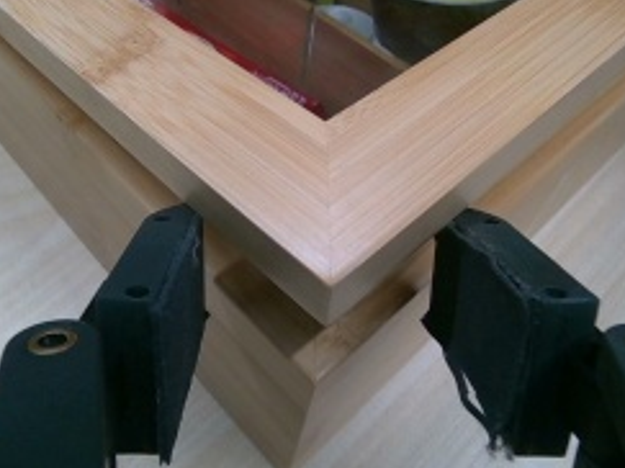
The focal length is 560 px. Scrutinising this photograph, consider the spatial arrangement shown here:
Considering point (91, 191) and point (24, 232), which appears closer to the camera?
point (91, 191)

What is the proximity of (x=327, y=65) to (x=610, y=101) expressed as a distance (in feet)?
0.252

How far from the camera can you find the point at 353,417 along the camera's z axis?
16.9 centimetres

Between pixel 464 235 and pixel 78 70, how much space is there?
0.238ft

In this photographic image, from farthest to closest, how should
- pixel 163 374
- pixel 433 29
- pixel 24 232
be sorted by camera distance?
pixel 24 232
pixel 433 29
pixel 163 374

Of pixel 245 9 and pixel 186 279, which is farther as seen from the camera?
pixel 245 9

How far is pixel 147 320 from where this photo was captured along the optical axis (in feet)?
0.227

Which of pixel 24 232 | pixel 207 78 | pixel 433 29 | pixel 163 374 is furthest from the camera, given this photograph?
pixel 24 232

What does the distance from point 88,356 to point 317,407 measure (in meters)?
0.047

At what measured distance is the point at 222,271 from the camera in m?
0.094

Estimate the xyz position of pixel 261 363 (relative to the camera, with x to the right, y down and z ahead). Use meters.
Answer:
(-0.009, 0.023, 0.099)

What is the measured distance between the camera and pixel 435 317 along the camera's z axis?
0.096 m

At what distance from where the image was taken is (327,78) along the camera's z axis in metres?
0.172

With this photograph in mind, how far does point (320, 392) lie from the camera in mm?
92

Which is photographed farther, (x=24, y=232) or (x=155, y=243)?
(x=24, y=232)

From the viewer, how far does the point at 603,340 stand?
70mm

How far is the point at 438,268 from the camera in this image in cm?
9.4

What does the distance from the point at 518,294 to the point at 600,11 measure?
0.259ft

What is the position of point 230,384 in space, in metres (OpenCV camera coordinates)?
(-0.020, 0.036, 0.135)

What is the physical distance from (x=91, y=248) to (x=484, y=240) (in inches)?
5.62

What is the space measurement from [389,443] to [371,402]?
0.041 feet

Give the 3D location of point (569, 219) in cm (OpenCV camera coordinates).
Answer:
(10.0, -0.6, 22.4)

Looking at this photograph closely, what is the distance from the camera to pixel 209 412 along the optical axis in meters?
0.166
